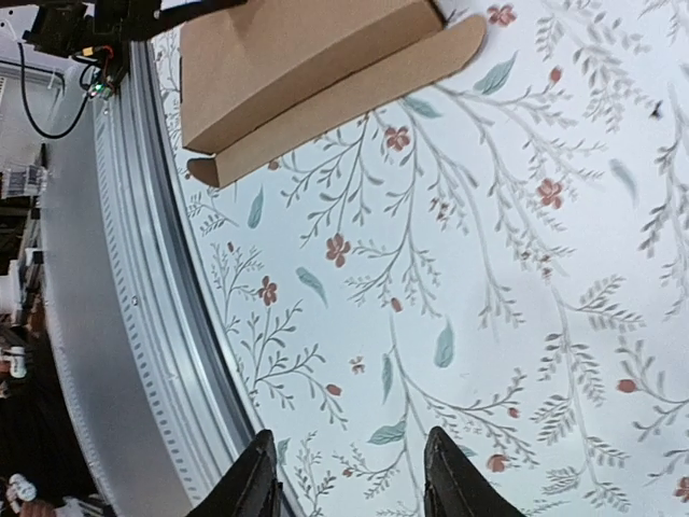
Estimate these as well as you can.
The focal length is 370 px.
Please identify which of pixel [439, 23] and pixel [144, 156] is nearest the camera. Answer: Pixel [439, 23]
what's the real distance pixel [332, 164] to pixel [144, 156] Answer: About 0.246m
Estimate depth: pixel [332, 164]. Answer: About 0.219m
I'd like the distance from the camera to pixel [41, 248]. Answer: About 0.614m
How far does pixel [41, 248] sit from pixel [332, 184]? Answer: About 0.770m
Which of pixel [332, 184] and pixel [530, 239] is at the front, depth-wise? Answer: Pixel [530, 239]
